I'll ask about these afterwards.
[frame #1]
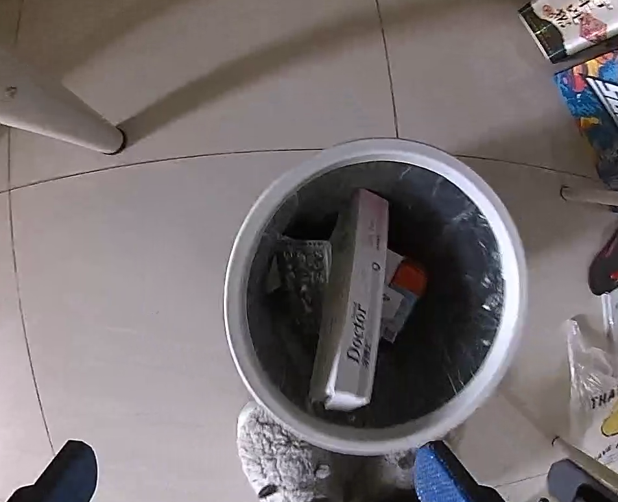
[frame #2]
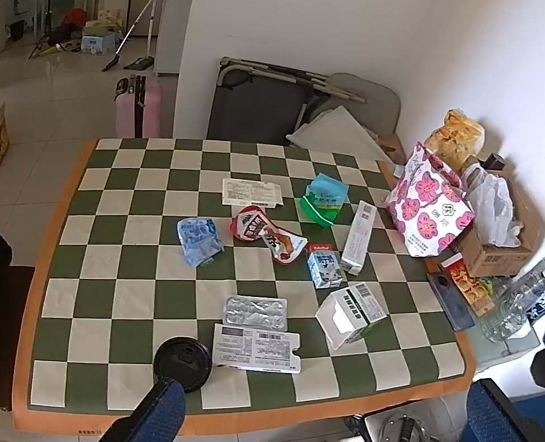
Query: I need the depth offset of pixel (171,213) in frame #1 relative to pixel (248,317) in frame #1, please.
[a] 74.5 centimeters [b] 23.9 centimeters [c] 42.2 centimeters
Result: [b]
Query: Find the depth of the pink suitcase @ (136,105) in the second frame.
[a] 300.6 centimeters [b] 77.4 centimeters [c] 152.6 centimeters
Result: [c]
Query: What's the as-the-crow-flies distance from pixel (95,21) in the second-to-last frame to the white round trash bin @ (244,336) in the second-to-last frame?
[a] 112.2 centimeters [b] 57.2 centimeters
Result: [b]
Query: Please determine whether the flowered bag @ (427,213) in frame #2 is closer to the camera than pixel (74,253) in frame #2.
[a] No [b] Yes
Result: [a]
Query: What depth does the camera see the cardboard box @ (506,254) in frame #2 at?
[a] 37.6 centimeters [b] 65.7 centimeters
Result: [b]
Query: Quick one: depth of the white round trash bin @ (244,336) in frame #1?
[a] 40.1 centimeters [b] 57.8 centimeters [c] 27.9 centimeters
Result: [c]
